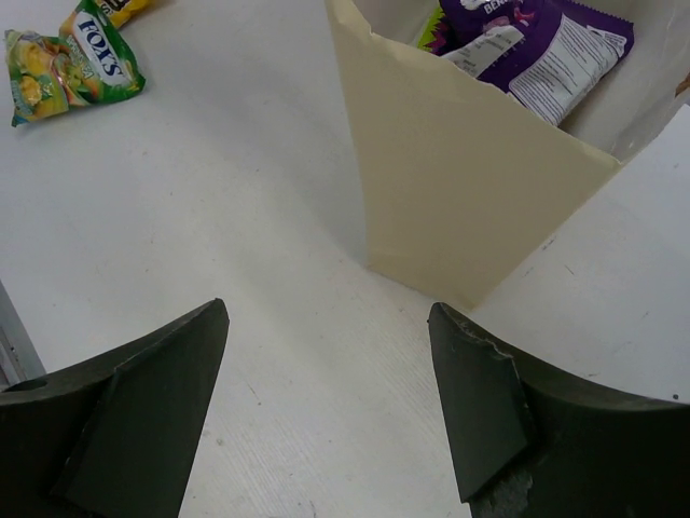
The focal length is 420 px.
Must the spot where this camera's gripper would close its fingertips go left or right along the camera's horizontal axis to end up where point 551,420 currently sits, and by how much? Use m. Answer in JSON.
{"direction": "right", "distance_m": 0.038}

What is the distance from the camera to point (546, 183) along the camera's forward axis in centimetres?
18.7

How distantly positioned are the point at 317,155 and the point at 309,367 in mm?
228

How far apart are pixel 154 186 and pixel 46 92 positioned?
0.171m

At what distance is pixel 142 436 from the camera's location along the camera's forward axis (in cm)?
8.8

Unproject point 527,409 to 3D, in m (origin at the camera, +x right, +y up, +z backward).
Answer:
(0.031, -0.025, -0.072)

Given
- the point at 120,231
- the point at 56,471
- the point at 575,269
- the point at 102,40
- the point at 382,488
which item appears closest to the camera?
the point at 56,471

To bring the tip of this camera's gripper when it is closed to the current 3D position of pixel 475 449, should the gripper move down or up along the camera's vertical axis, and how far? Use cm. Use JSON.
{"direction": "down", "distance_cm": 2.7}

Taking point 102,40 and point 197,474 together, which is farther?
point 102,40

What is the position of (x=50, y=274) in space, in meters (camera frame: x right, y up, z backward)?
(-0.318, -0.010, -0.450)

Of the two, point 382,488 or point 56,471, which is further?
point 382,488

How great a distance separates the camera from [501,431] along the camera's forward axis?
8.3 centimetres

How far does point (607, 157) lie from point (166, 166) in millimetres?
447

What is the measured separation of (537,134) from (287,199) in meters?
0.317

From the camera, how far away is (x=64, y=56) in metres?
0.495

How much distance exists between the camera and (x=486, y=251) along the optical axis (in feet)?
0.881

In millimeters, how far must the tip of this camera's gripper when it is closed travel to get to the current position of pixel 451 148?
102

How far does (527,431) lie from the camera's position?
0.233 ft

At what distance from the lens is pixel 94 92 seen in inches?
19.45

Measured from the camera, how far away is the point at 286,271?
1.407 ft

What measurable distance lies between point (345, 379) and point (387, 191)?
0.666 feet

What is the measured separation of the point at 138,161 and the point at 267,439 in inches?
13.46

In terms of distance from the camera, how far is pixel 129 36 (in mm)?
546

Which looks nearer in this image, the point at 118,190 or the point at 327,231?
the point at 327,231

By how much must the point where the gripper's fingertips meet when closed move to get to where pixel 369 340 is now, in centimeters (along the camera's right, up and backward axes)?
(2.9, -5.4, -25.2)

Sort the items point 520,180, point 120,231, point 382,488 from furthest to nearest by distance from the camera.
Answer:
point 120,231 > point 382,488 > point 520,180

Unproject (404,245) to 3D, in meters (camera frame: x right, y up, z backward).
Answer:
(0.045, 0.015, -0.323)
